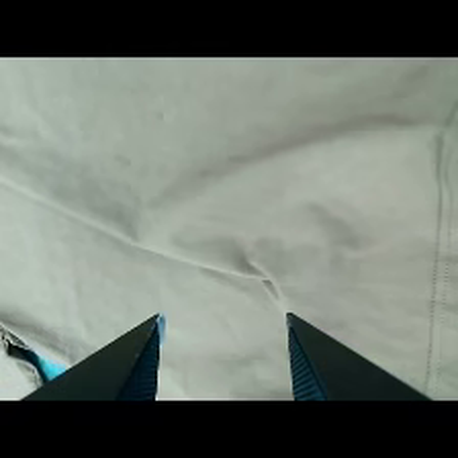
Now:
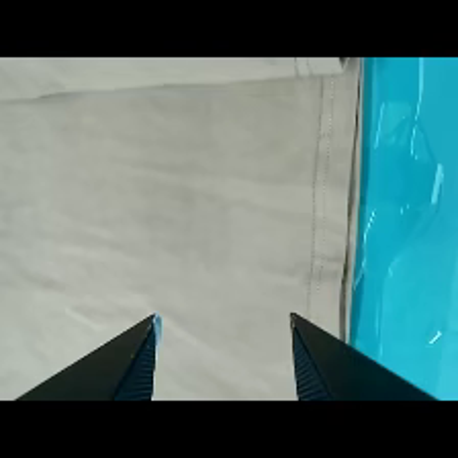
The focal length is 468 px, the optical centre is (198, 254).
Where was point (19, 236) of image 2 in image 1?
[148, 251]
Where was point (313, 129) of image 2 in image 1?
out of view
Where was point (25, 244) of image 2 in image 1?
[153, 260]
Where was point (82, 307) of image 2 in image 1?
[199, 327]
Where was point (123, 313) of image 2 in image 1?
[239, 341]
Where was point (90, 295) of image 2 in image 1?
[209, 318]
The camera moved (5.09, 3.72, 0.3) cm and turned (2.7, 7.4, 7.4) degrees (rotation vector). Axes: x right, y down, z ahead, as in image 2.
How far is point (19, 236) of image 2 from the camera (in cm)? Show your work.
In image 1: (148, 251)
Lens distortion: small
With the camera's turn undone = (148, 251) rotated by (-2.7, -7.4, -7.4) degrees = (87, 284)
Parallax in x = 87 − 19 = 68 px
Pixels from centre = 87 − 198 = -111 px
Depth = (focal length × move right − pixels from centre × move ahead) ÷ parallax = (468 × 5.09 − (-111) × 0.3) ÷ 68 = (2382.12 − (-33.3)) ÷ 68 = 2415.42 ÷ 68 = 35.5 cm
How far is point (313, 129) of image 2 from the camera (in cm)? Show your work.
In image 1: out of view, so can't triangulate
Depth by eye ≈ 26.8 cm
